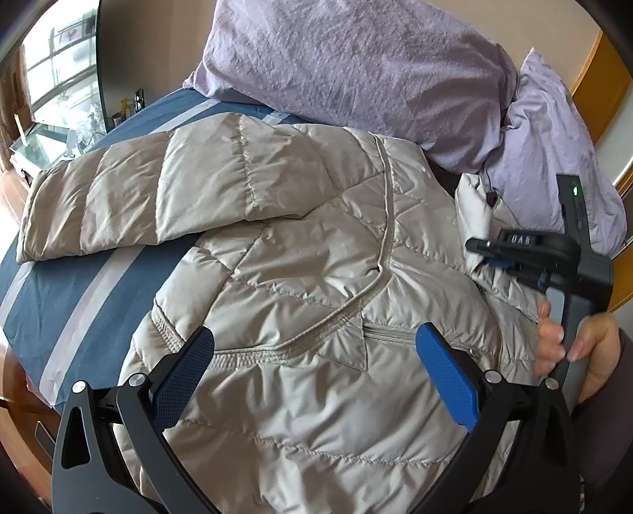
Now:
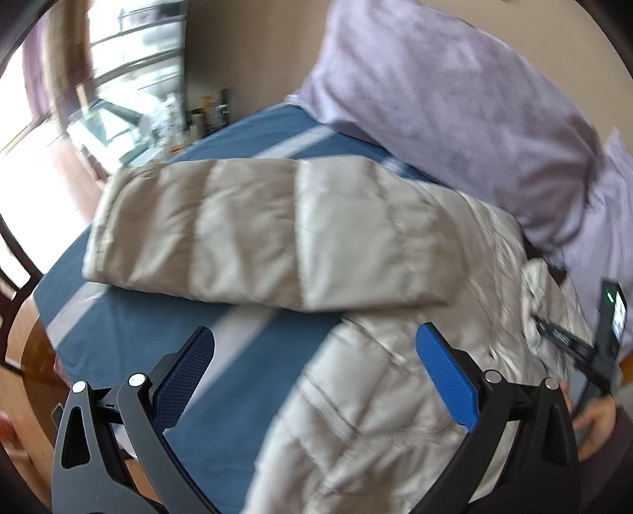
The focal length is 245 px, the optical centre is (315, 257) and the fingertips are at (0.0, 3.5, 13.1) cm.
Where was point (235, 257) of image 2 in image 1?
[108, 213]
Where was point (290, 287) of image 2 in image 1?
[148, 226]
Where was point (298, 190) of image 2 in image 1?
[167, 151]
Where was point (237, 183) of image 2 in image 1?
[118, 158]
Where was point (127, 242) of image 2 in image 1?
[40, 224]
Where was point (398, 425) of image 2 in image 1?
[235, 341]
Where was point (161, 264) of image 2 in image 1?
[60, 232]
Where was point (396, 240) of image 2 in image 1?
[242, 168]
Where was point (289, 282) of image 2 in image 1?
[147, 222]
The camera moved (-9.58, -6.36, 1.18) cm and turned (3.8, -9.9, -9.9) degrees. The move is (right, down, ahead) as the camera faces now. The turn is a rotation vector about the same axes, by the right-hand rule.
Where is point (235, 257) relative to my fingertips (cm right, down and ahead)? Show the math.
Same point in image 1: (108, 213)
Lens distortion: too large to triangulate
Depth by eye ≈ 19.5 cm
Right of the camera ≈ -6.6 cm
Down from the camera ≈ 0.1 cm
From the fingertips = (right, down, depth) - fingertips = (-6.6, 0.1, 19.5) - (0.0, 3.5, 13.1) = (-6.6, -3.4, 6.4) cm
Would closing now pinch that exact spot? no
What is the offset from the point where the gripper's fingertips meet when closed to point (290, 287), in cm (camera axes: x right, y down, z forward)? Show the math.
Same point in image 1: (148, 226)
Lens distortion: too large to triangulate
Depth by eye ≈ 19.4 cm
Right of the camera = (x - centre x) * depth / focal length = (290 - 315) * 19.4 / 245 = -2.0 cm
Down from the camera = (y - centre y) * depth / focal length = (287 - 257) * 19.4 / 245 = 2.4 cm
From the fingertips = (right, down, depth) - fingertips = (-2.0, 2.4, 19.4) - (0.0, 3.5, 13.1) = (-2.0, -1.1, 6.3) cm
Would closing now pinch that exact spot? no
